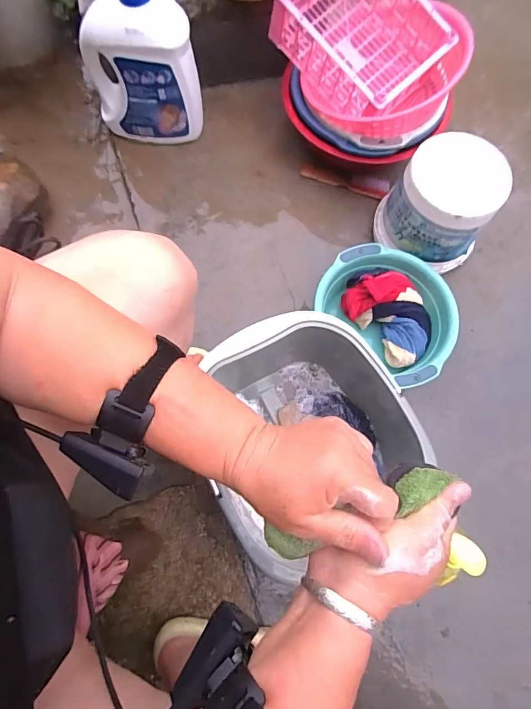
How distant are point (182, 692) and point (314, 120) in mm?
958

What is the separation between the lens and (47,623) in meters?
0.302

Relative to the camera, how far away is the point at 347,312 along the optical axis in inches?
33.13

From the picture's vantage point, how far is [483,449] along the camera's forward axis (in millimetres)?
806

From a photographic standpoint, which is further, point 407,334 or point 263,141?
point 263,141

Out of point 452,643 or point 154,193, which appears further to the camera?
point 154,193

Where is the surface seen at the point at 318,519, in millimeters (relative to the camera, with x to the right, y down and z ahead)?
(36, 110, 281)

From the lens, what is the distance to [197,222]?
0.951 meters

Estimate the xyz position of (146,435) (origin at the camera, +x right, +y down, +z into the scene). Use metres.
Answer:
(-0.086, 0.059, 0.307)

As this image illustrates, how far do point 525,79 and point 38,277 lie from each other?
48.52 inches

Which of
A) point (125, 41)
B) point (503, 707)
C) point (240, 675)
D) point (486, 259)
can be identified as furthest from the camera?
point (486, 259)

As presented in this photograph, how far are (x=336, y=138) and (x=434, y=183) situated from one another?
24.4 cm

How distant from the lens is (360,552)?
27.6 cm

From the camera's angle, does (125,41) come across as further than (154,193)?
No

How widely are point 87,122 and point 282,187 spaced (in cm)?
50.4

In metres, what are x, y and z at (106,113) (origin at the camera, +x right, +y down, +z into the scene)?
(-0.360, -0.546, 0.956)

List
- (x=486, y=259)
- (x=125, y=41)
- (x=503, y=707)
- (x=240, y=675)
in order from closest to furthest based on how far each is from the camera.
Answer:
(x=240, y=675) → (x=503, y=707) → (x=125, y=41) → (x=486, y=259)

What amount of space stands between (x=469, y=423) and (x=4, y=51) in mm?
1373

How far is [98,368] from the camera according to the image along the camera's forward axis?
0.967 ft

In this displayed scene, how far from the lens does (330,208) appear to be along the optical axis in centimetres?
96.8

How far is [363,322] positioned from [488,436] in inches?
12.82

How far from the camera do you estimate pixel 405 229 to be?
0.833 metres

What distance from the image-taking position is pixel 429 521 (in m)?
0.293
